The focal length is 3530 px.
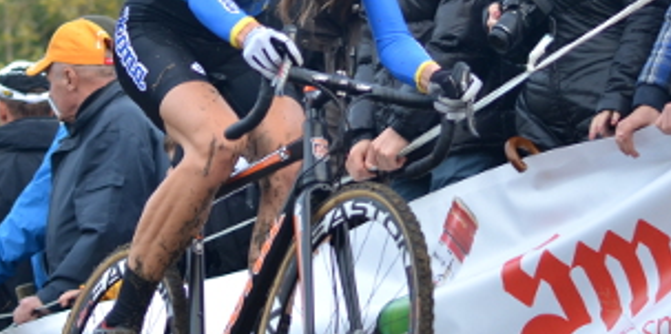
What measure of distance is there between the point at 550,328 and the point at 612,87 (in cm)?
94

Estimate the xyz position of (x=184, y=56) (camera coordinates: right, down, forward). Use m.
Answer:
(-0.54, -0.40, 12.59)

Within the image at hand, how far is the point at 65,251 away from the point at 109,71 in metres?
0.95

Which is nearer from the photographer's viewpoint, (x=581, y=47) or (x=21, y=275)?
(x=581, y=47)

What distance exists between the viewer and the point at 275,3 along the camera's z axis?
16433 mm

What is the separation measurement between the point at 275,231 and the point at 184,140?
58 centimetres

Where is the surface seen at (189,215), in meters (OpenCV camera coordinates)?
(-0.52, 0.17, 12.49)

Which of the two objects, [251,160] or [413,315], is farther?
[251,160]

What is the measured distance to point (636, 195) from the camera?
493 inches

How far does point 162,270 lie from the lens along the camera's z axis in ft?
42.0

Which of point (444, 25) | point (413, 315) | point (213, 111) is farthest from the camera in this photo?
point (444, 25)

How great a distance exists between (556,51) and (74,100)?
3.59 m

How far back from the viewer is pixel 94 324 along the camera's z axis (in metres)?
14.1

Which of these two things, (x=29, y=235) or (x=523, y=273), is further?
(x=29, y=235)

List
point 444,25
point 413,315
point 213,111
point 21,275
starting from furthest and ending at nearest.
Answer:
point 21,275 → point 444,25 → point 213,111 → point 413,315

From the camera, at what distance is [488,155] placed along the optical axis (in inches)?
569

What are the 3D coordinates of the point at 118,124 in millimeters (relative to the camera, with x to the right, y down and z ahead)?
(-984, -191, 15993)

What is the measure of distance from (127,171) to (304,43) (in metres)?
0.98

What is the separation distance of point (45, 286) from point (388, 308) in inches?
214

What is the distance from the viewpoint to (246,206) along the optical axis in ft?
52.5

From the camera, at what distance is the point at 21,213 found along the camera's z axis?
16.7 meters

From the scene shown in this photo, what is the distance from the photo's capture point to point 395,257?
10.7 metres

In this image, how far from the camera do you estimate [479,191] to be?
13708mm
